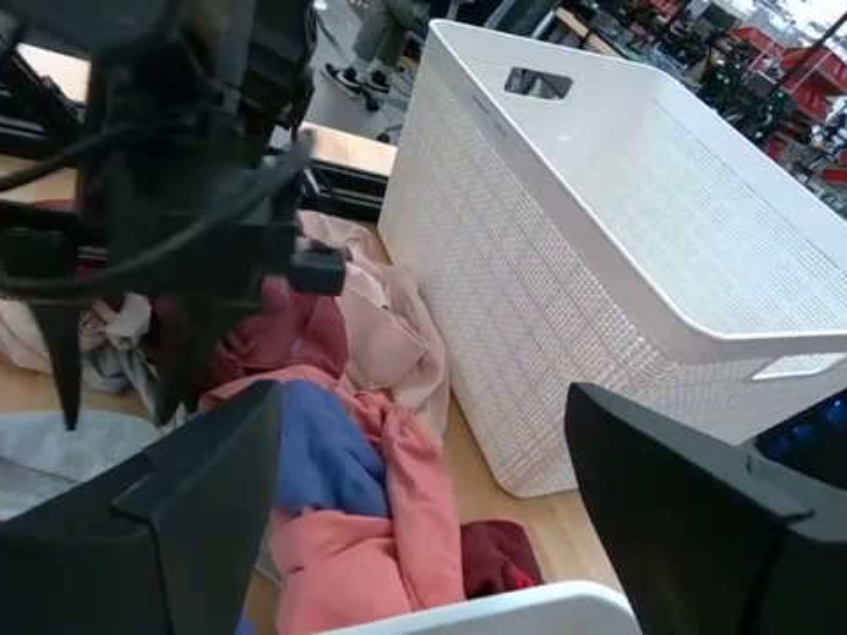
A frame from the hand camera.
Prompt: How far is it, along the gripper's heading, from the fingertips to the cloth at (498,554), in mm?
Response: 175 mm.

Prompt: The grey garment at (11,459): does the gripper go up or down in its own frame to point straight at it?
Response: Down.

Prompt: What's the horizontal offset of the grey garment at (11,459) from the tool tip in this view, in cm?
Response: Left 19.0 cm.

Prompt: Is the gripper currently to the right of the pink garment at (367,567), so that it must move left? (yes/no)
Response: Yes.

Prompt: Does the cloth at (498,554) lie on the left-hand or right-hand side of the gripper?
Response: Right.

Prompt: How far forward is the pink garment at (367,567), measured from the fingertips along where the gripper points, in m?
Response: 0.105 m.

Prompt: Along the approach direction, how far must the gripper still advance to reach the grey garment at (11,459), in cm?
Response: 14.5 cm.

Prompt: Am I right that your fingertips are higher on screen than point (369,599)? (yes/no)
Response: Yes.

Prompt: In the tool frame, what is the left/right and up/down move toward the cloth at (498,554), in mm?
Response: Right 64 mm / down 196 mm.

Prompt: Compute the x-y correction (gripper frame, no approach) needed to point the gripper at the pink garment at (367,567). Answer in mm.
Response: Left 13 mm / down 138 mm.

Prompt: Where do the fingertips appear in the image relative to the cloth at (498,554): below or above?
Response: Above.

